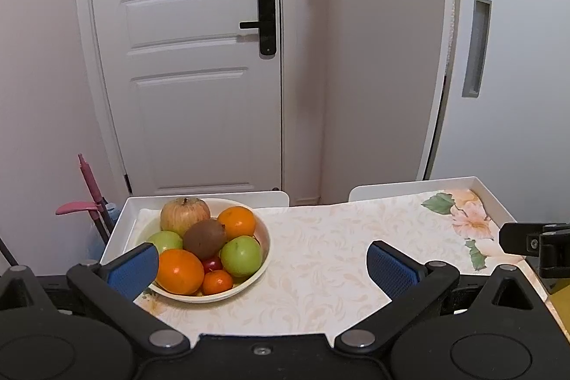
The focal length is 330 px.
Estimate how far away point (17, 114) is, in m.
0.741
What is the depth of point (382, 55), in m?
0.734
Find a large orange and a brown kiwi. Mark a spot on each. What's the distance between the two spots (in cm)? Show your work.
Large orange: pixel (181, 271), depth: about 35.5 cm
Brown kiwi: pixel (205, 238), depth: about 39.3 cm
Gap in the image plane: about 4.1 cm
Depth gap = 39.3 - 35.5 = 3.8 cm
Total distance = sqrt(gap in the image plane^2 + depth gap^2) = sqrt(4.1^2 + 3.8^2) = 5.6 cm
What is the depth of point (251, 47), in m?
1.220
